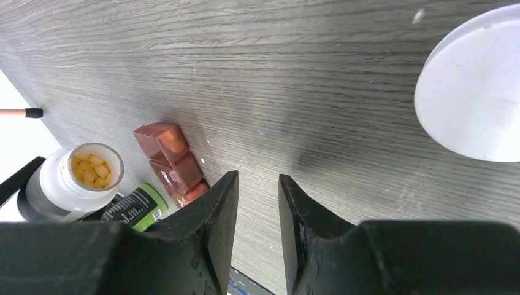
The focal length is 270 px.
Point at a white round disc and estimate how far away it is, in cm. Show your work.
Location: (466, 98)
Edges: (467, 21), (467, 156)
Span in pixels = 156 − 21 = 135 px
Actual span ≈ 3.7 cm
Depth = focal length × actual span ÷ span in pixels = 270 × 3.7 ÷ 135 = 7.4 cm
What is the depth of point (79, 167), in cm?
17.4
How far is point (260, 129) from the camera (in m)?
0.148
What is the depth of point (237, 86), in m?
0.139
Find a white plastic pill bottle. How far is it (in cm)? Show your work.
Location: (62, 199)
Edges: (59, 150), (91, 213)
Span in pixels = √((91 − 59)² + (213 − 150)²) = 71 px
Actual span ≈ 4.8 cm
Depth = focal length × actual span ÷ span in pixels = 270 × 4.8 ÷ 71 = 18.3 cm
